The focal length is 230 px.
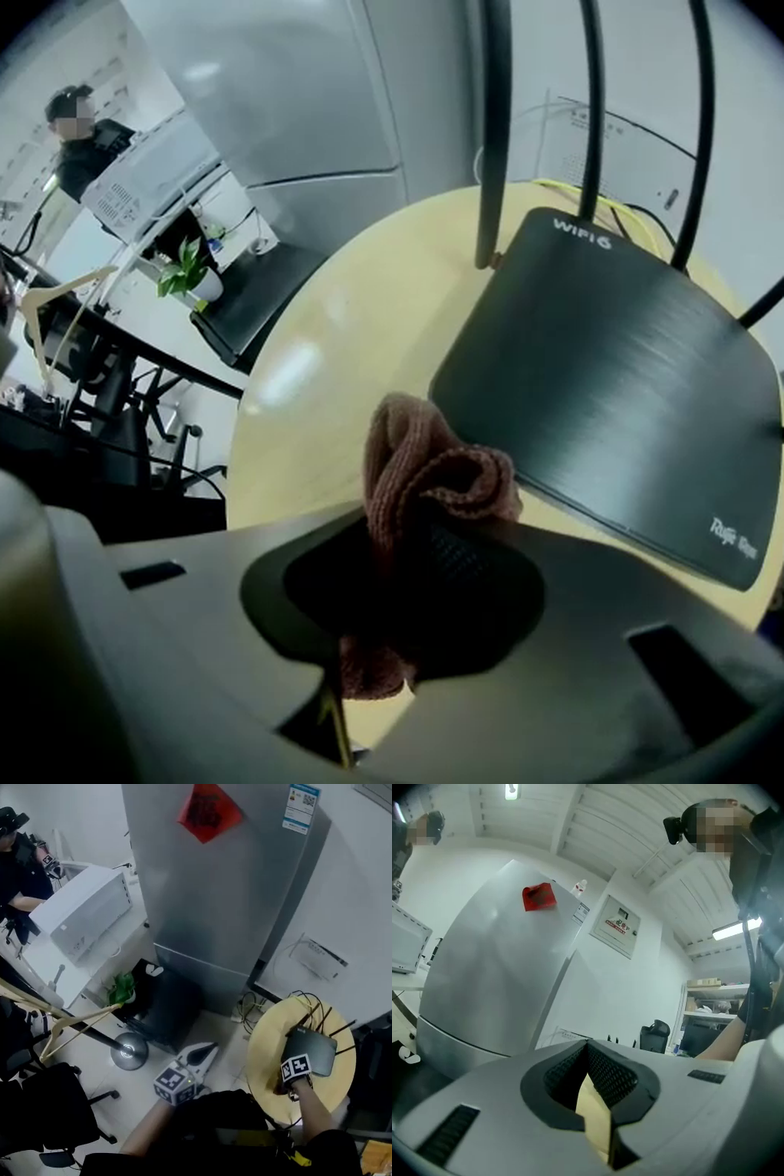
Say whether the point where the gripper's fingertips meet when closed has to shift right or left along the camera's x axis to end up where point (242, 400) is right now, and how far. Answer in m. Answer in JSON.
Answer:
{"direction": "left", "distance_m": 0.113}

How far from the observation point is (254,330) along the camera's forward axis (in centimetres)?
52.1

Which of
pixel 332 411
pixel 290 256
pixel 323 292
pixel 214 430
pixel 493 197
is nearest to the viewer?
pixel 493 197

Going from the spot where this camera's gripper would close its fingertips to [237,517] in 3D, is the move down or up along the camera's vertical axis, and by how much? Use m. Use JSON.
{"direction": "down", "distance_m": 0.037}

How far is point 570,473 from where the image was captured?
6.9 centimetres

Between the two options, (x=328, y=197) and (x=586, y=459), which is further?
(x=328, y=197)

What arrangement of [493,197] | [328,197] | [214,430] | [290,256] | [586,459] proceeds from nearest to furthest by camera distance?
[586,459], [493,197], [328,197], [290,256], [214,430]

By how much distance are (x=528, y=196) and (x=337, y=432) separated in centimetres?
30.2

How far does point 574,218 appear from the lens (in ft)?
0.339

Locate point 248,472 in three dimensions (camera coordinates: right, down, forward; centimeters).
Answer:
(-10.0, 5.6, 14.2)

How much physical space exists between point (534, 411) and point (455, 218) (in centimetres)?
20.6

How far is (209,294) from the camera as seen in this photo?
1.900 feet

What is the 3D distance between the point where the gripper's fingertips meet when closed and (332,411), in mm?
63

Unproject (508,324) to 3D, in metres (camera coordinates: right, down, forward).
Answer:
(0.051, -0.030, 0.092)

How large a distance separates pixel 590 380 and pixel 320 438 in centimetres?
14.5

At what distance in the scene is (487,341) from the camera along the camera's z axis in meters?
0.092

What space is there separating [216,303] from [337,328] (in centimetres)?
71.6

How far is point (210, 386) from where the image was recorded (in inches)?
29.80

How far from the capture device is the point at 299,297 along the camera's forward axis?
187 mm

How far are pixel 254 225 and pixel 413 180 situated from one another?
7.044ft

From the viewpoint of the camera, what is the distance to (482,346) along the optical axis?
0.091m

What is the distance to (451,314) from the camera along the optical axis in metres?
0.151

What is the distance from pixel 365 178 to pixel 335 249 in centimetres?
25.2

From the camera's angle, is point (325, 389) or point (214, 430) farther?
point (214, 430)

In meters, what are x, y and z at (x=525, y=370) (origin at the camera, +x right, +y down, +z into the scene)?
(0.054, -0.008, 0.084)

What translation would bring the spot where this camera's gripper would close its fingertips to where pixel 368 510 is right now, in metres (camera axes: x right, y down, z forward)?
(-0.006, -0.001, -0.019)

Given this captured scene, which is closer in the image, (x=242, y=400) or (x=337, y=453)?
(x=337, y=453)
